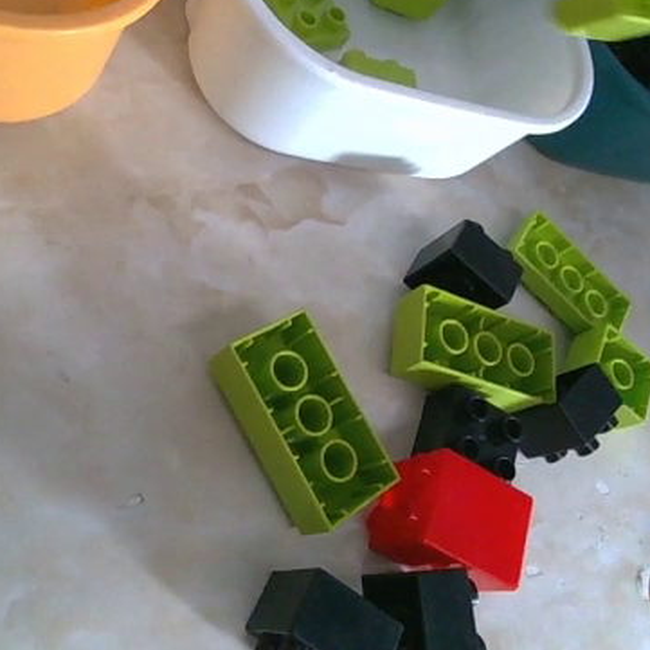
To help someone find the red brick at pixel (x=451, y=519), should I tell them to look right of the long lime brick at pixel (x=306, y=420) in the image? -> yes
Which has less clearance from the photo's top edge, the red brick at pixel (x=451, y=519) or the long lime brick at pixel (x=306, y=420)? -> the long lime brick
